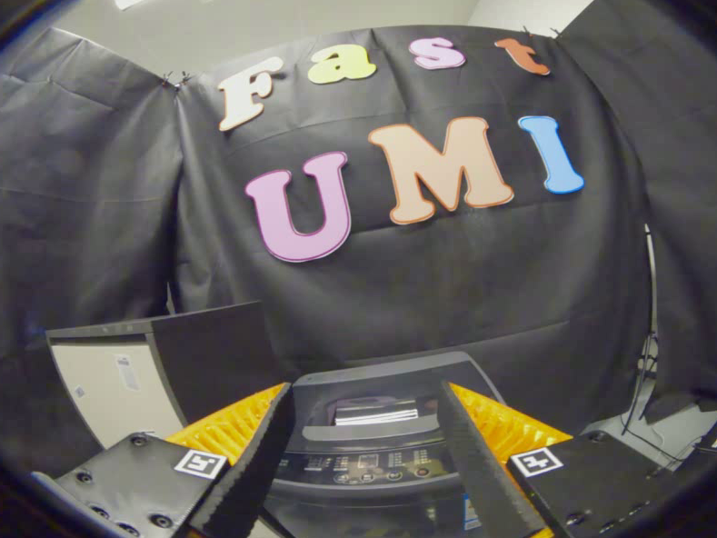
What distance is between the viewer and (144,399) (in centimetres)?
27.8

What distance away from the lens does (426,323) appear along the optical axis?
2.412ft

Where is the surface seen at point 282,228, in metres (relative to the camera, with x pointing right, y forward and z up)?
(-0.209, 0.787, 0.126)

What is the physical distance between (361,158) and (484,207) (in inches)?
14.21

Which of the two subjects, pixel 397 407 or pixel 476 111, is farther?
pixel 476 111

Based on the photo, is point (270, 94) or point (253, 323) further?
point (270, 94)

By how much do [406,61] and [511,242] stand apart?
2.480 ft

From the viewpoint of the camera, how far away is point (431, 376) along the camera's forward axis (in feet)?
1.603

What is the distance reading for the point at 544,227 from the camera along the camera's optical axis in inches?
27.03

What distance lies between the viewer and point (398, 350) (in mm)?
746

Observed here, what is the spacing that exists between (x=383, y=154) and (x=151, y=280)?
775 mm

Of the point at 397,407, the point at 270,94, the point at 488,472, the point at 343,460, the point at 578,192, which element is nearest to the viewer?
the point at 488,472

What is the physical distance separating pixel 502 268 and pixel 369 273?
34.8 centimetres

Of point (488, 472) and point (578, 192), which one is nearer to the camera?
point (488, 472)

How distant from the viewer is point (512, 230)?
27.58 inches

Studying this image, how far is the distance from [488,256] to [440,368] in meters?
0.370

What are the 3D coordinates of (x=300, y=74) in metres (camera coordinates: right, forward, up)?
(-0.210, 0.801, 0.769)

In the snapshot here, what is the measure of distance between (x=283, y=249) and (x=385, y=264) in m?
0.280

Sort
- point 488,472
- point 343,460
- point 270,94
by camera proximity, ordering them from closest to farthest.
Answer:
point 488,472
point 343,460
point 270,94

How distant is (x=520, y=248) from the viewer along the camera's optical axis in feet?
2.289

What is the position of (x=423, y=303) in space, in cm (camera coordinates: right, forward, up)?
(16.3, 73.7, -10.2)

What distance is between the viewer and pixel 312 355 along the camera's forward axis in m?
0.791

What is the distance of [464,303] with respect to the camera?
2.362ft
